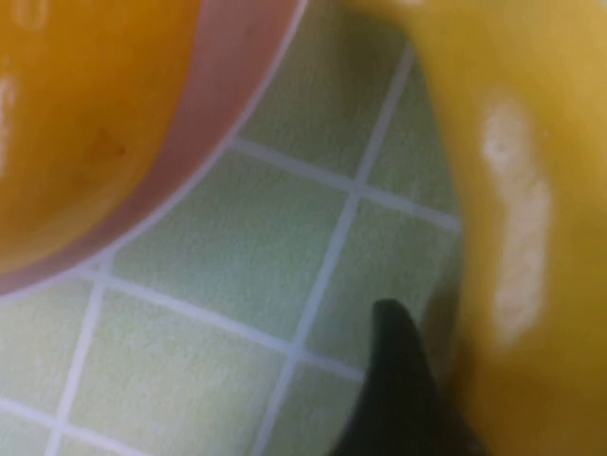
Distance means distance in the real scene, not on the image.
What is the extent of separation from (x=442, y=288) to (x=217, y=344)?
0.058 m

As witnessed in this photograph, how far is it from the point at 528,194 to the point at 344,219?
2.11 inches

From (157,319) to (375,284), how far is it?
5.6 cm

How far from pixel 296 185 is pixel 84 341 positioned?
6.9 cm

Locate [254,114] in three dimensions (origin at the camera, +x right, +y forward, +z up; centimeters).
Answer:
(-1.1, 13.4, 2.9)

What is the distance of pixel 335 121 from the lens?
13.4 cm

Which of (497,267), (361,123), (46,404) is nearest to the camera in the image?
(497,267)

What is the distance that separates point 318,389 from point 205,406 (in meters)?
0.030

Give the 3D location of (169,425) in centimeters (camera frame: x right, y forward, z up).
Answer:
(-3.5, 15.2, -4.8)

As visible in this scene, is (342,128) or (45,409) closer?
(342,128)

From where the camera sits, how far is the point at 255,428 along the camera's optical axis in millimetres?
150

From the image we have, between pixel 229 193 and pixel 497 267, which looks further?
pixel 229 193

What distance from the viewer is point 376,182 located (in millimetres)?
137

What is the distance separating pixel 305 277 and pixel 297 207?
0.018 metres

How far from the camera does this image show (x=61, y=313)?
0.148m

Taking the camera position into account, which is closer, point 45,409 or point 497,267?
point 497,267

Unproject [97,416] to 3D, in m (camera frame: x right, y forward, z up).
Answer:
(-0.054, 0.153, -0.047)

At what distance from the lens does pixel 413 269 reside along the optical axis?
140 millimetres

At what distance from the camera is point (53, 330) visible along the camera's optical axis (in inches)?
5.96

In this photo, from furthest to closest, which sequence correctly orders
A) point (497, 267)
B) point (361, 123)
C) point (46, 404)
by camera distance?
1. point (46, 404)
2. point (361, 123)
3. point (497, 267)

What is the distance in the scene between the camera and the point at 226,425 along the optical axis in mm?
151

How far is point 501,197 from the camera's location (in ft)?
0.305

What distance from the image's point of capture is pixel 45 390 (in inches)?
6.09
